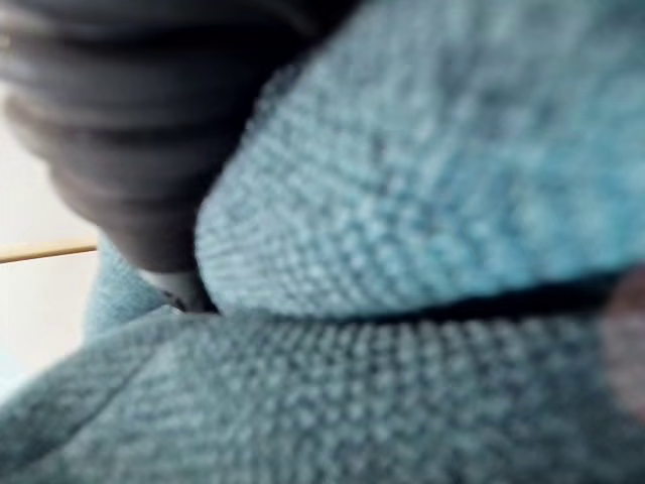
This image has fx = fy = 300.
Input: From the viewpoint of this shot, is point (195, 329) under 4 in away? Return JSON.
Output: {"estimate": true}
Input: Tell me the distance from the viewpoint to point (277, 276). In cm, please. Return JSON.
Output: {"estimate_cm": 7.7}
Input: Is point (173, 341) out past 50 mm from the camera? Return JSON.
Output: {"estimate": true}
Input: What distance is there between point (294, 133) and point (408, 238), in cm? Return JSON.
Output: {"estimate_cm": 3.2}
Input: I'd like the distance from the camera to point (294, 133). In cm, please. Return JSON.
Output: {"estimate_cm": 6.4}
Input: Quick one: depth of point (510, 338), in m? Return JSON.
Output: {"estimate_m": 0.041}
